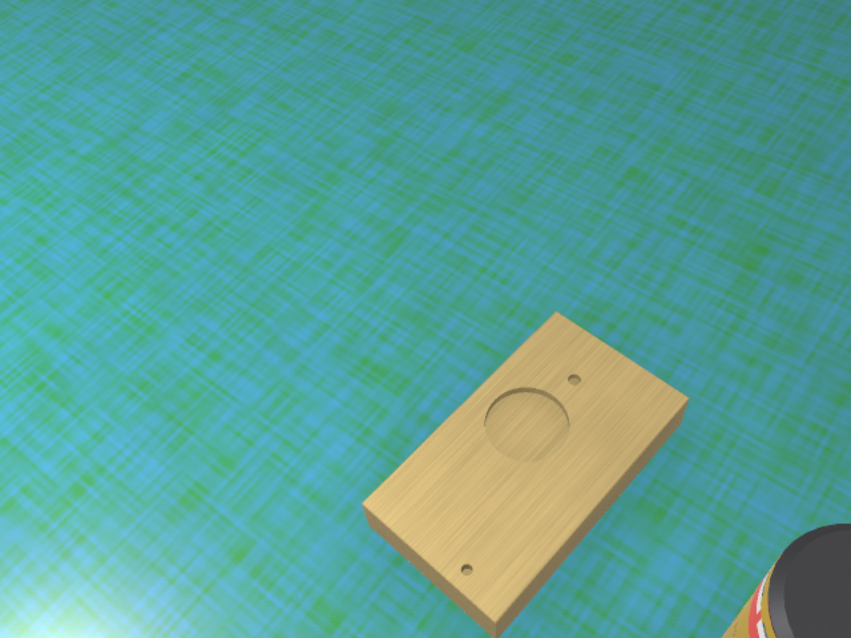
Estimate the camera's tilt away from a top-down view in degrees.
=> 36°.
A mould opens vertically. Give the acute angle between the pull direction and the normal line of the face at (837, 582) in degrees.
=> 0°.
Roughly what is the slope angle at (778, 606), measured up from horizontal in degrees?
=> 43°.
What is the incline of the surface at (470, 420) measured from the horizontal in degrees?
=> 0°.
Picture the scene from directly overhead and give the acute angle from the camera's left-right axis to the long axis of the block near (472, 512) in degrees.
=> 47°.
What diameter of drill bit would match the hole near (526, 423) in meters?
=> 0.04 meters.
